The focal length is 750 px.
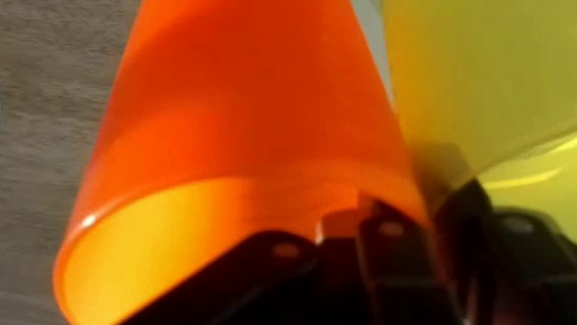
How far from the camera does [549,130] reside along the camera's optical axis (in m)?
0.139

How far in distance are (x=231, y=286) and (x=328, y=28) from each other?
2.93 inches

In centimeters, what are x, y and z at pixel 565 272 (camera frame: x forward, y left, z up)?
(11.3, -4.1, -1.6)

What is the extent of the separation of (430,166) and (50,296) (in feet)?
1.750

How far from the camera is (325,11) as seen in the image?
171mm

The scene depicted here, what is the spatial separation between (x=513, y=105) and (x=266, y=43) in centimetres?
5.1

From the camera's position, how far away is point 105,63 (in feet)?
1.541

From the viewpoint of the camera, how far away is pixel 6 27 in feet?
1.478

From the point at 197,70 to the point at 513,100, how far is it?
6.2 centimetres

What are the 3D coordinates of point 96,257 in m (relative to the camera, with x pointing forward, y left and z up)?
(0.169, 0.043, -0.021)

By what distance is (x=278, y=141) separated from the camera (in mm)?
136

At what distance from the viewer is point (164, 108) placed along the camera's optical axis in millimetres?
146

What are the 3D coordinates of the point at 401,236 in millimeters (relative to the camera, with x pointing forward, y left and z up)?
(127, -19, -12)

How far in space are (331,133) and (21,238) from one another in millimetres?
489

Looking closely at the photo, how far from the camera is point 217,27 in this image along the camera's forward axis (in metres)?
0.161

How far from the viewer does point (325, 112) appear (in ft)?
0.472

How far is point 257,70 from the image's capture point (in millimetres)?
149

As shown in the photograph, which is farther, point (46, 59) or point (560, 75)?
point (46, 59)

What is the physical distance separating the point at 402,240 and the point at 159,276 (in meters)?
0.073
